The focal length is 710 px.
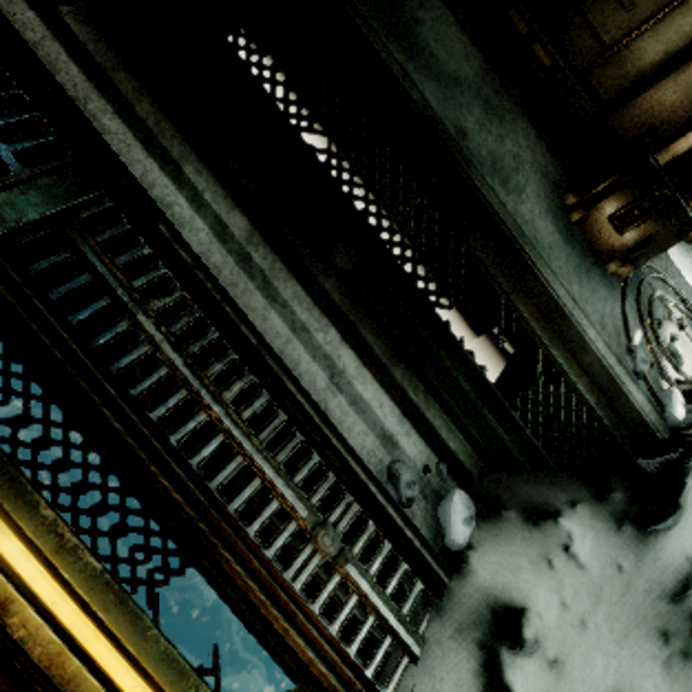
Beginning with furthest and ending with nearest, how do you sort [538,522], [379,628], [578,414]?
1. [578,414]
2. [538,522]
3. [379,628]

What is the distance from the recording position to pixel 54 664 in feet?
5.29

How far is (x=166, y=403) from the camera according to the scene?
6.58ft

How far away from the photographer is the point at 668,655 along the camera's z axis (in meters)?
2.46

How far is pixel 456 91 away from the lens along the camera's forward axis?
2807 millimetres

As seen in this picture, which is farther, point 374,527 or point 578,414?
point 578,414

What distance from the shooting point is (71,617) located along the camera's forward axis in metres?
1.66

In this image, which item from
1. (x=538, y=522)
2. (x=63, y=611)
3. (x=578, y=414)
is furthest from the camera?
(x=578, y=414)

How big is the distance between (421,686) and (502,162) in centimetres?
191

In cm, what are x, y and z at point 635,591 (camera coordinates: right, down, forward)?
(104, 87, 250)

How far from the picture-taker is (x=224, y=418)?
209 centimetres

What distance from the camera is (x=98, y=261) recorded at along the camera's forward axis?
204cm

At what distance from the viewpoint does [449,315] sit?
4.13 meters

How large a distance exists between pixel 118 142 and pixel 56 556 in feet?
4.05

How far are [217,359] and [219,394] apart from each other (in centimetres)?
11

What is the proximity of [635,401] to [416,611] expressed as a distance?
119cm

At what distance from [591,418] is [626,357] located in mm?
329

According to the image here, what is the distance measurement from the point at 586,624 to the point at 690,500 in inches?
25.3

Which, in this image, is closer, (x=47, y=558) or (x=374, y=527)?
(x=47, y=558)

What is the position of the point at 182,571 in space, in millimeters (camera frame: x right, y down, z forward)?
(-406, 571, 1955)

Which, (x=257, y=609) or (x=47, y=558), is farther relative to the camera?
(x=257, y=609)

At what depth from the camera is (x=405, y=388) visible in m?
2.61

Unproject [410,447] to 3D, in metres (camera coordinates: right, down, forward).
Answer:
(0.24, 0.35, 2.51)
